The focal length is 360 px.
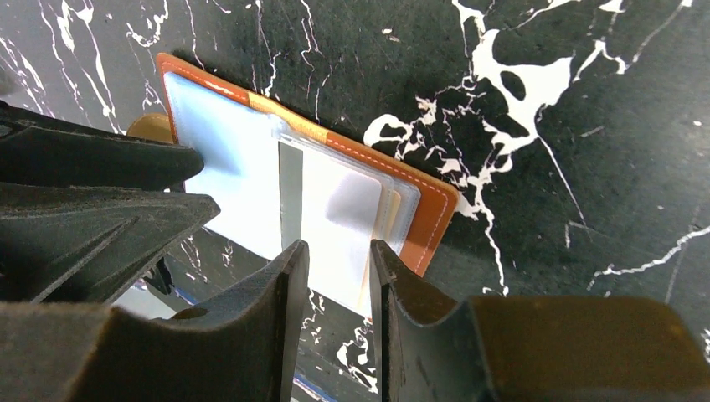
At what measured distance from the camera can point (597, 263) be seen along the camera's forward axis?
12.2cm

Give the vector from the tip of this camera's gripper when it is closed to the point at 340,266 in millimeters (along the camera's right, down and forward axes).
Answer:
(0, 14, 36)

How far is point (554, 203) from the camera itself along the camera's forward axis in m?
0.118

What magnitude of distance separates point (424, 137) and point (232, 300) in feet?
0.277

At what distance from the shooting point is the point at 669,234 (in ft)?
0.347

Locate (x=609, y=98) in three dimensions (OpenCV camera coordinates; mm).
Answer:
(67, -28, 95)

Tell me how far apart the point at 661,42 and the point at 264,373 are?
119mm

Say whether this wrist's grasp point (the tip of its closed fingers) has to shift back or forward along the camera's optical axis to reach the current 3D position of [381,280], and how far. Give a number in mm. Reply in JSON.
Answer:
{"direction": "back", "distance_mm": 48}

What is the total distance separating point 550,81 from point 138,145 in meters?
0.178

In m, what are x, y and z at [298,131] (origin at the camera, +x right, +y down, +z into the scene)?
(-0.025, -0.032, 0.156)

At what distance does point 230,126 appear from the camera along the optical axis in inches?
6.89

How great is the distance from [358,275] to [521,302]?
15.0 cm

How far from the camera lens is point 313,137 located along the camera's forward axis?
6.05 inches

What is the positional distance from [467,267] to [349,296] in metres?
0.069

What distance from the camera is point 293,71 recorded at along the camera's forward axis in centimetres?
14.4

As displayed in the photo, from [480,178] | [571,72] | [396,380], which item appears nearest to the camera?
[396,380]

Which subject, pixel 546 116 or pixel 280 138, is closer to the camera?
pixel 546 116

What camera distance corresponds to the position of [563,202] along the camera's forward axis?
117mm

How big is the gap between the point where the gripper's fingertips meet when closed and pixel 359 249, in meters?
0.024

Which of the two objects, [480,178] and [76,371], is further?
[480,178]

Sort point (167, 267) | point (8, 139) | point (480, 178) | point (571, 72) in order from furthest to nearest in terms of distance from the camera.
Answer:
point (167, 267), point (8, 139), point (480, 178), point (571, 72)

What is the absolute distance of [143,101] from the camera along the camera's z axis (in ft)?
0.700

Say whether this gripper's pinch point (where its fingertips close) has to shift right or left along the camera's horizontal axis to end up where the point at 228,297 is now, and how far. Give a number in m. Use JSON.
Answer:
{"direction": "left", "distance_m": 0.022}

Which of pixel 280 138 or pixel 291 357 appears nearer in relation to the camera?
pixel 291 357

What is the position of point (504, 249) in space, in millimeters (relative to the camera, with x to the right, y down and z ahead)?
(57, 17, 139)

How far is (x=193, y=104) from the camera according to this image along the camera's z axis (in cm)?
18.0

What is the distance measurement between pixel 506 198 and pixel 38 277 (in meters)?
0.179
